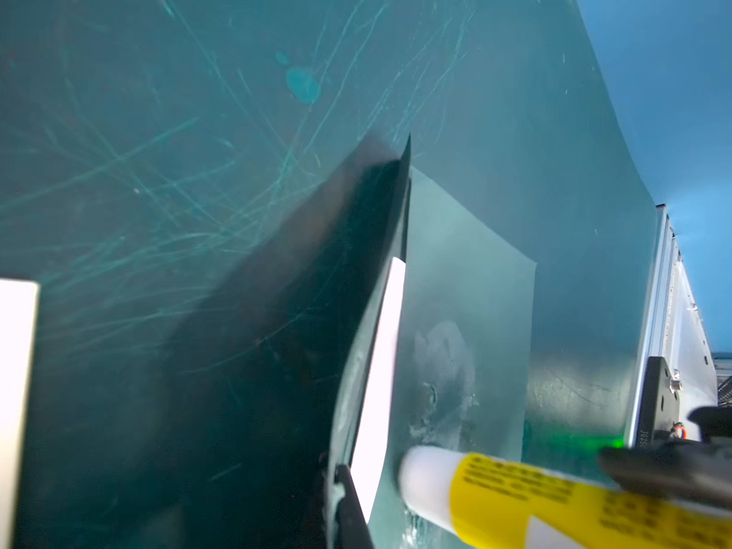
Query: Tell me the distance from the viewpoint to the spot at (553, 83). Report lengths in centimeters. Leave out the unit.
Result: 25.5
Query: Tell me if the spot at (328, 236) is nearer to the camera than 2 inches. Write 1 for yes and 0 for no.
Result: 0
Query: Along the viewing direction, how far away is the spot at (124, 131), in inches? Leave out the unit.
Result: 2.9
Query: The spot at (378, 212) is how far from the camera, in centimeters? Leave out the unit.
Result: 12.5
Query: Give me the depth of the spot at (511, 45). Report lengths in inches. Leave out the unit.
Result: 8.6
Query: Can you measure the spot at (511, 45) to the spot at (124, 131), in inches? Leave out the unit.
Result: 9.2
